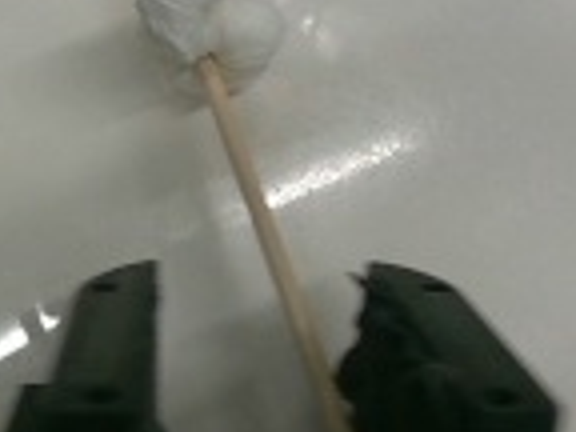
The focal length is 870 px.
Let me know the depth of the thin wooden skewer at pixel column 274, row 258. No need to be exact. Reply in plain English.

The thin wooden skewer at pixel column 274, row 258 is at a depth of 11 cm.

I want to know how far the point at column 130, row 230 is from the camera. No need to be exact. Reply in plain English.

Seen from the camera, the point at column 130, row 230 lies at a depth of 12 cm.

what is distance of the point at column 454, row 54 to the camera
No need to be exact. Reply in plain English.

From the lens, the point at column 454, row 54 is about 14 cm away.

